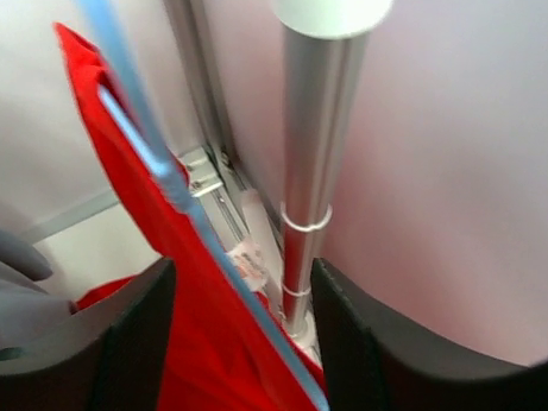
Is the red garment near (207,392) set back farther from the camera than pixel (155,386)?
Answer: Yes
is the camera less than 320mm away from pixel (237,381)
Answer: No
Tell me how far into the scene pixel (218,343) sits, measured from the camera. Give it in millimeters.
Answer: 521mm
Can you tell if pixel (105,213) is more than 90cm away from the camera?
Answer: No
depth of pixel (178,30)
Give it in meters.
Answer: 0.467m
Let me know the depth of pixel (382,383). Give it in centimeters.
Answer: 7.1cm
